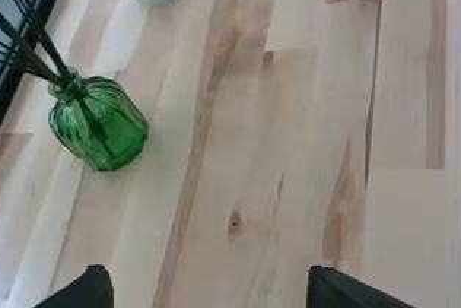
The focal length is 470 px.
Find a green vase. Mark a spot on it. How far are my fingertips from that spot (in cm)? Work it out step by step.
Where the fingertips would meet: pixel (212, 285), depth ≈ 11.0 cm
Green vase: pixel (97, 121), depth ≈ 36.8 cm
Ahead = object depth − fingertip depth = 36.8 − 11.0 = 25.8 cm
Right of the fingertips ≈ -6.6 cm
Down from the fingertips ≈ -8.2 cm
Distance = √(ahead² + right² + down²) = √(25.8² + (-6.6)² + (-8.2)²) = 27.9 cm
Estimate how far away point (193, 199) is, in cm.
35.5
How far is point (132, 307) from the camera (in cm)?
33.4
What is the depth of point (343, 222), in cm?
29.9
